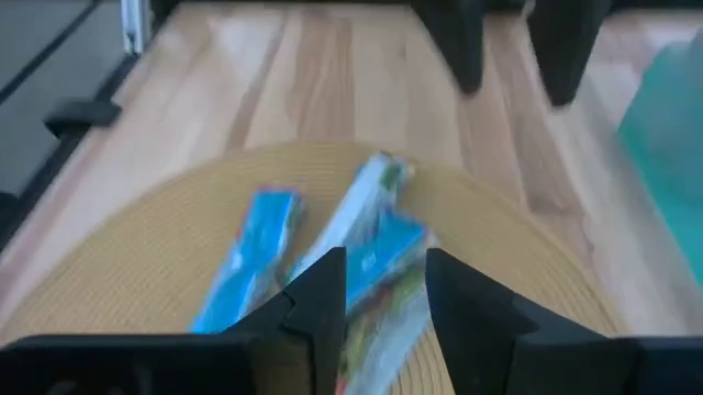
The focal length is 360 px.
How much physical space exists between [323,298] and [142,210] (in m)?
0.237

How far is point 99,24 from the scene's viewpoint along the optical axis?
0.415m

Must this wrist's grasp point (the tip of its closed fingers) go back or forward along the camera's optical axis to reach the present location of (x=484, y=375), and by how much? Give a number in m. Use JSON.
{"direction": "back", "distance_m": 0.040}

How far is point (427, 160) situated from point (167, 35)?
32.9 centimetres

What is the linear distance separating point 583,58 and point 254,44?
31.9cm

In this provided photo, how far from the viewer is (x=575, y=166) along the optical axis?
0.276 meters

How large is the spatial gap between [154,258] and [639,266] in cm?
31.6

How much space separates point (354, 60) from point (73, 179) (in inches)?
10.51

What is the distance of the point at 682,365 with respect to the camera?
3.6 centimetres

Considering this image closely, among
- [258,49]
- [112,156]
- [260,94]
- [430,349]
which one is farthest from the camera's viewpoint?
[258,49]

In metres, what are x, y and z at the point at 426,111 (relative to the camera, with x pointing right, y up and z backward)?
(0.064, 0.078, -0.315)

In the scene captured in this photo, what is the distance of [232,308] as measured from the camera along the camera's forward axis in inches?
7.63

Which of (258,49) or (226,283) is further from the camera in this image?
(258,49)

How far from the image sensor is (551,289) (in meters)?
0.217

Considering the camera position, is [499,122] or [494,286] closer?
[494,286]

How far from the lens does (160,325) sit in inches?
8.19

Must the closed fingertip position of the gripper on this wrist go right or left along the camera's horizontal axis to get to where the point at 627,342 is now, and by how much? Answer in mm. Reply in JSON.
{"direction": "right", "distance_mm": 19}

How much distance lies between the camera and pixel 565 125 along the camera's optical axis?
302mm

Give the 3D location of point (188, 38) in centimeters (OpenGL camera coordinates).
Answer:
(-18.3, 17.8, -39.0)

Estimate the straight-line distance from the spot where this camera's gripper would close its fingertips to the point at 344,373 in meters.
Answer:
0.090

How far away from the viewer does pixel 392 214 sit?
0.223 m

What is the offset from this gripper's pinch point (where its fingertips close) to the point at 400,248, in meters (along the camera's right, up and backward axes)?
(0.015, -0.009, -0.089)

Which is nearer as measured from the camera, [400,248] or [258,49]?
[400,248]

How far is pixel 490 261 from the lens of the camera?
229 mm

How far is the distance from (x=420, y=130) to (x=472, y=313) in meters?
0.245

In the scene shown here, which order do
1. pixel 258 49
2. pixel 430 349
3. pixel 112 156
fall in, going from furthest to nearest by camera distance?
1. pixel 258 49
2. pixel 112 156
3. pixel 430 349

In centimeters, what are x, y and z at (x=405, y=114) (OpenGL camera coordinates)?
(4.5, 7.4, -31.2)
